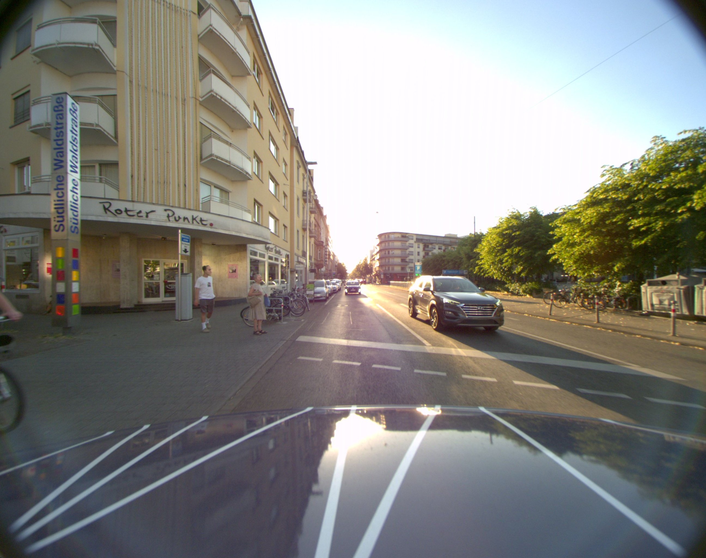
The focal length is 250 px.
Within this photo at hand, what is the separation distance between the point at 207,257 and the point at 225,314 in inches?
197

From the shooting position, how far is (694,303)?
8.13 meters

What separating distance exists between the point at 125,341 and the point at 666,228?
707 inches

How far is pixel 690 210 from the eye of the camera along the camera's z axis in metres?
9.09

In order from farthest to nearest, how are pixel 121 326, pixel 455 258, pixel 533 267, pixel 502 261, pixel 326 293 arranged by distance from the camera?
1. pixel 455 258
2. pixel 502 261
3. pixel 533 267
4. pixel 326 293
5. pixel 121 326

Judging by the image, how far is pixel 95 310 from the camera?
1018 cm

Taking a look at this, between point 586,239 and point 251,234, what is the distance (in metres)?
16.7

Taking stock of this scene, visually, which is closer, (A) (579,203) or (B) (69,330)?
(B) (69,330)

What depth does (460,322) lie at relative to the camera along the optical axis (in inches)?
274

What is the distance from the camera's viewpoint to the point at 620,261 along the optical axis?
11.9 m

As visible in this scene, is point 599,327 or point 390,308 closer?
point 599,327

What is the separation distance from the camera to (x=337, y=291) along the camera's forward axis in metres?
29.7

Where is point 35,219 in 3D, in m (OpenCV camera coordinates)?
(-10.83, -2.10, 8.41)

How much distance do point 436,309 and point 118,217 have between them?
11693 mm

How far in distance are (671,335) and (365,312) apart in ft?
30.9

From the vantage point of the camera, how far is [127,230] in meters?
10.2

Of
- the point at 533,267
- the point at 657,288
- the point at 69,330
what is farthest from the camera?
the point at 533,267

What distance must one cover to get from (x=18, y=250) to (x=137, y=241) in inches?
174

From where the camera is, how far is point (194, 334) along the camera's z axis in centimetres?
714

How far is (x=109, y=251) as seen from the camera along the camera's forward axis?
12022mm

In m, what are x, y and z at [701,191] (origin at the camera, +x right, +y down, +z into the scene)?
(12.11, -3.16, 8.66)

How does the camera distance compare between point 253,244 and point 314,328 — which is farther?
point 253,244

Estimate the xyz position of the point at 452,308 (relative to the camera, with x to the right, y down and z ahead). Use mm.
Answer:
(2713, 749, 6855)
